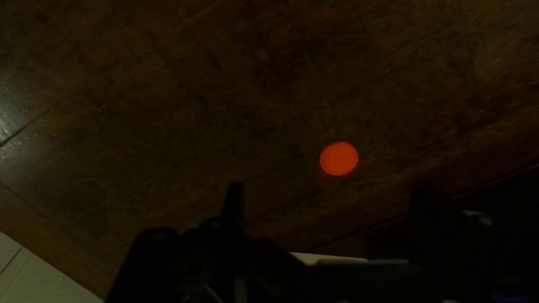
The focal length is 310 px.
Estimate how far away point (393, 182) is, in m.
0.27
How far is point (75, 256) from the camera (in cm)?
34.0
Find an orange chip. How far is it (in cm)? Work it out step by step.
Location: (339, 157)
Edge pixels: (319, 158), (358, 158)
Size in the image = 358 - 319 = 39 px
Actual size ≈ 3.2 cm
Distance from the camera = focal length × actual size / size in the image = 310 × 3.2 / 39 = 25.4 cm
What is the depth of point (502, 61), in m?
0.22
